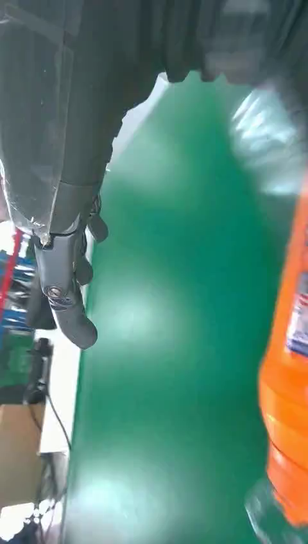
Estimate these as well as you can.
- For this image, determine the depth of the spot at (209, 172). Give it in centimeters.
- approximately 37.4 cm
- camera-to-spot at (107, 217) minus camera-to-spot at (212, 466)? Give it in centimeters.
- approximately 45.3 cm
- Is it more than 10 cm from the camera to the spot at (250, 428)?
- yes
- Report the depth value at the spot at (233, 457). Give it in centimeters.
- approximately 24.6 cm
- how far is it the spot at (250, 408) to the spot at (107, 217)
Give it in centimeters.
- approximately 57.7 cm
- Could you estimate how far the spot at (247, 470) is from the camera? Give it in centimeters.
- approximately 23.2 cm
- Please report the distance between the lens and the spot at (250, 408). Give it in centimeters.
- approximately 24.3 cm
